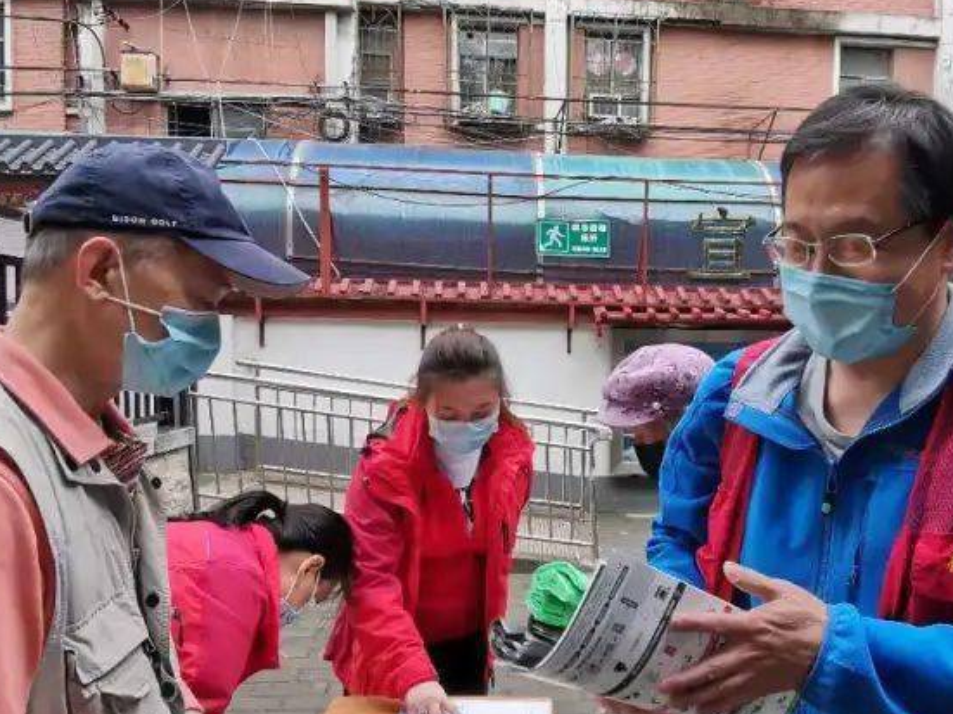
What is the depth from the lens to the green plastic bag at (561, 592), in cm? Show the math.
Edge pixels: (569, 561), (540, 626)
Physical size across the line of sight ~ 8.8 cm
Size in pixels = sqrt((569 - 540)**2 + (626 - 561)**2) = 71 px
Focal length ~ 1130 px
Distance = focal length * physical size / size in pixels = 1130 * 8.8 / 71 = 140.1 cm
